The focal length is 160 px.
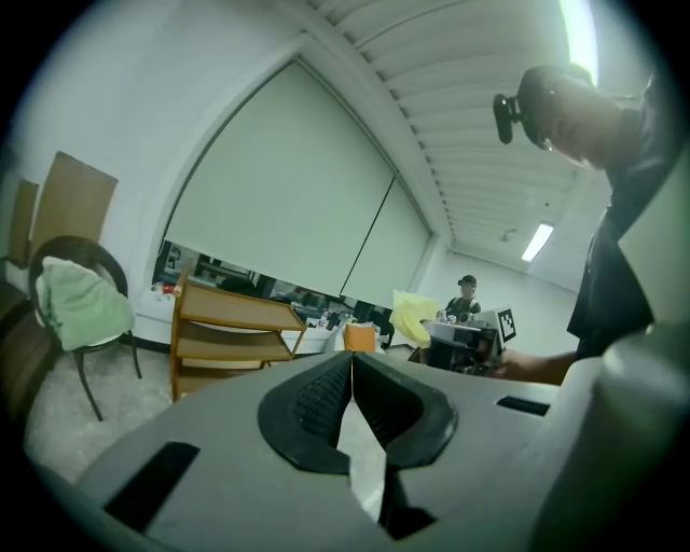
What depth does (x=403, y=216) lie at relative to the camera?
2339 millimetres

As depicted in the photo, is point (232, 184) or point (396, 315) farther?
point (232, 184)

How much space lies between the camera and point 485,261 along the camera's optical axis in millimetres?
3133

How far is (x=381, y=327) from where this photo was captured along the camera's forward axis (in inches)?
102.37

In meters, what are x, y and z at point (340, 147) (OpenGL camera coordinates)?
(-0.080, 1.218, -1.338)

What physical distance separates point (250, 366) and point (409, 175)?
2.697 metres

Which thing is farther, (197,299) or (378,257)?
(378,257)

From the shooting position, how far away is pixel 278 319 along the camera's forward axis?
0.867 m

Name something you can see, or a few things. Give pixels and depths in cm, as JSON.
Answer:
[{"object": "shelf", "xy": [229, 337], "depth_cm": 77.6}]

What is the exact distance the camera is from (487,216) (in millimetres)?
2029

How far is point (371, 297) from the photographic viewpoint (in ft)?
7.804

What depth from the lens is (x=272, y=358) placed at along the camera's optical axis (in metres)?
0.840

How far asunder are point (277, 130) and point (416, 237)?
2.618 m

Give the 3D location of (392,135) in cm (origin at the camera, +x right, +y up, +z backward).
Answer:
(47.2, 146.8, -139.0)

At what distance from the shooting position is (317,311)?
212.9cm

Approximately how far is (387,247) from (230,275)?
6.919ft

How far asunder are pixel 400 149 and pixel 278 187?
4.634ft

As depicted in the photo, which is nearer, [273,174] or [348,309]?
[273,174]
